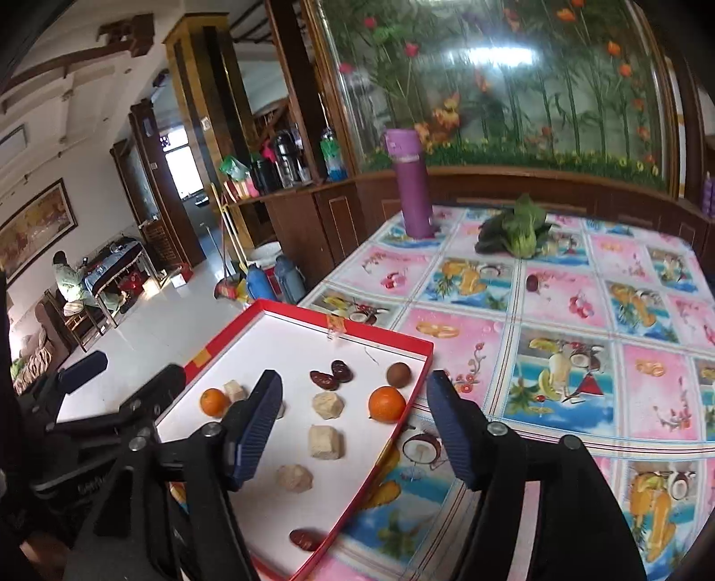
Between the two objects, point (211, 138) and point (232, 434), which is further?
point (211, 138)

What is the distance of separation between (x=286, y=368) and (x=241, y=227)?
1.976m

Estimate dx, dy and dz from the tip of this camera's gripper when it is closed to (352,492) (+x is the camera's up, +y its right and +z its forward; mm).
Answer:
(-116, -3, 54)

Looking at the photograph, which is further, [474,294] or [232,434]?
[474,294]

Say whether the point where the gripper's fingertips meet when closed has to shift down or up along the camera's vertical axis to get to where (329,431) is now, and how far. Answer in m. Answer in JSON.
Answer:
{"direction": "down", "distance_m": 0.071}

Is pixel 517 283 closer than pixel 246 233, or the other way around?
pixel 517 283

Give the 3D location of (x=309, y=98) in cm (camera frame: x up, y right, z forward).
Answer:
(120.0, -26.6, 128.3)

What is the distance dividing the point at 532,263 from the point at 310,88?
1.597 metres

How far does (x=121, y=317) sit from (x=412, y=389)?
3805 mm

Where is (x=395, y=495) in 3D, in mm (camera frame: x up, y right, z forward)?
(-153, 33, 177)

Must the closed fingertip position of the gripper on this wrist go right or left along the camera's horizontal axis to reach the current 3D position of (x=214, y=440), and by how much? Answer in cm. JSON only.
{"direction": "left", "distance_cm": 4.5}

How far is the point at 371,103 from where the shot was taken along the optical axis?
1162 millimetres

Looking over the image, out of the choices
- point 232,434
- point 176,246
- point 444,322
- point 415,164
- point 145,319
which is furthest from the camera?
point 176,246

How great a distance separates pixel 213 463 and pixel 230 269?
7.830ft

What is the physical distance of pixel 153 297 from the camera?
2776 millimetres

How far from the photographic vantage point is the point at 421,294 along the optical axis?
1.261 feet

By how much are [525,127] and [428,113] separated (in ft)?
1.545

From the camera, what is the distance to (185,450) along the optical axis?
0.218 feet

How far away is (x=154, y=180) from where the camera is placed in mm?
2511

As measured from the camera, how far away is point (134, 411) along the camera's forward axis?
0.293 feet

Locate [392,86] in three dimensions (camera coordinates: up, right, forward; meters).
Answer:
(1.075, 0.191, 1.050)

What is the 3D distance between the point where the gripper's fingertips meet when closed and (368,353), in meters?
0.180

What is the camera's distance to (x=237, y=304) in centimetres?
208.1

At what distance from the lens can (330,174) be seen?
4.635 feet

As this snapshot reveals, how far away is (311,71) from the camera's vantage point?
4.016ft

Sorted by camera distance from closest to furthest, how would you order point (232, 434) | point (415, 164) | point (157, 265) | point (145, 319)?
point (232, 434) → point (415, 164) → point (145, 319) → point (157, 265)
